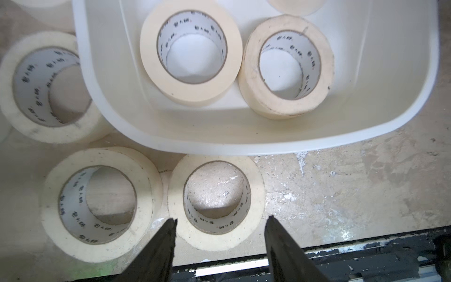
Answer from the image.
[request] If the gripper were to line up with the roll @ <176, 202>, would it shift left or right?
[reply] left
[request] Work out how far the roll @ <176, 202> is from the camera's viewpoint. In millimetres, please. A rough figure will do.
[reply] approximately 182 mm
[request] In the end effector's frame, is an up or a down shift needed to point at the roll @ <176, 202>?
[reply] down
